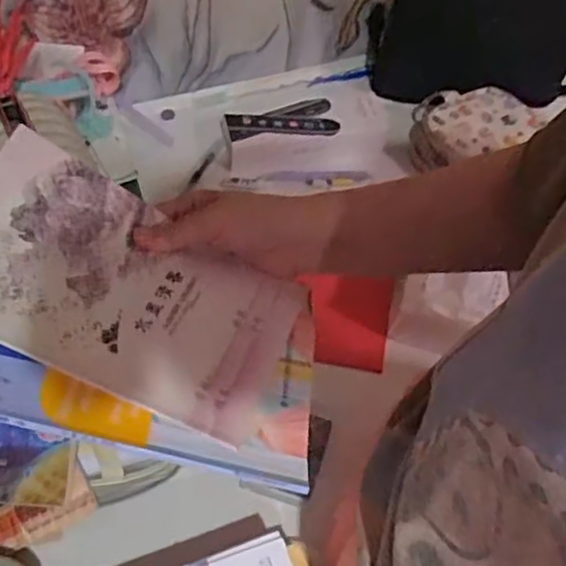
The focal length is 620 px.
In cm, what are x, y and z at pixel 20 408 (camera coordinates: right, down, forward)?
(-15.1, 7.1, 33.5)

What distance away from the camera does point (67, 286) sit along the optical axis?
40.9 centimetres

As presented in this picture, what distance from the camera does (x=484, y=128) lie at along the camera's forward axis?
2.747 ft

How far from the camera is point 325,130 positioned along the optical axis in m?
0.836

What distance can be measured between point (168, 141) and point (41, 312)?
486 millimetres

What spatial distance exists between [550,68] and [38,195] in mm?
709

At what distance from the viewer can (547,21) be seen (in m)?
0.849

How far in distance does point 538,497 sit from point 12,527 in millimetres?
440

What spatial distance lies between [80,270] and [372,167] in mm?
499

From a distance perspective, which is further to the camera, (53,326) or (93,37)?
(93,37)

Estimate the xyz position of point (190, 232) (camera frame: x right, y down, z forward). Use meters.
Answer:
(-0.069, -0.035, 0.460)

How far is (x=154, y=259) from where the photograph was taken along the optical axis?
45.3 centimetres

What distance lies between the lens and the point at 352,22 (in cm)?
90.8

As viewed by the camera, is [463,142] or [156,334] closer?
[156,334]

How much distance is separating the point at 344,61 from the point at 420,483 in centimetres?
73.2

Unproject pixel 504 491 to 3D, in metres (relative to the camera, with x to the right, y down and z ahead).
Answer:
(0.092, 0.089, 0.270)

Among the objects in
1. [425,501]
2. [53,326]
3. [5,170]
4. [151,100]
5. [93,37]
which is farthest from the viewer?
[151,100]

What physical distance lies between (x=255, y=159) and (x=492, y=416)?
1.911 ft

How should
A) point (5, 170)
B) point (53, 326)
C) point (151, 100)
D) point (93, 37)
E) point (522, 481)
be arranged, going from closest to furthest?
point (522, 481) → point (53, 326) → point (5, 170) → point (93, 37) → point (151, 100)

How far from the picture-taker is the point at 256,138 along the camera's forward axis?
0.815 meters

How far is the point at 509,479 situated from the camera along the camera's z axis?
266 millimetres

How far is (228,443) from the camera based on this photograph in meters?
0.348

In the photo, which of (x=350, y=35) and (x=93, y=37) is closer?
(x=93, y=37)
